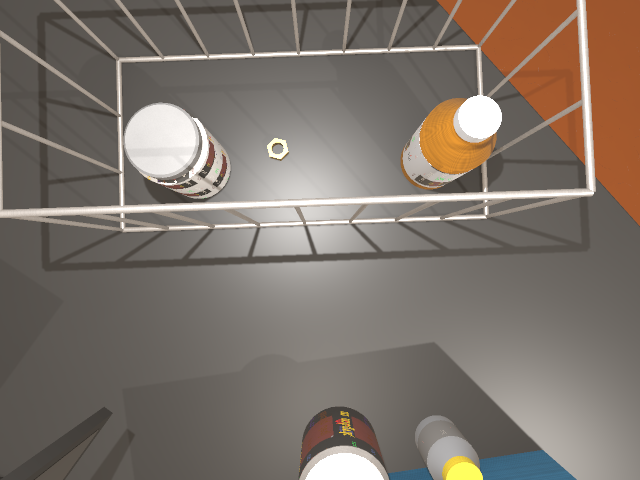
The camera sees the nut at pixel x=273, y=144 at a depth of 49.3 cm.
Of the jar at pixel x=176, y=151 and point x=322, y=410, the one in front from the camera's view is the jar at pixel x=176, y=151.
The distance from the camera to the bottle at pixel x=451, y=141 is 36.5 cm.
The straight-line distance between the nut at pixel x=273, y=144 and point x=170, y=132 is 13.7 cm.
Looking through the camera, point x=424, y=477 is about 47.1 cm away.
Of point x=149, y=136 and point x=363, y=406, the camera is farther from point x=363, y=406.
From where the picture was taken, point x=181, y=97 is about 50.3 cm away.
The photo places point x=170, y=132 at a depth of 37.5 cm.
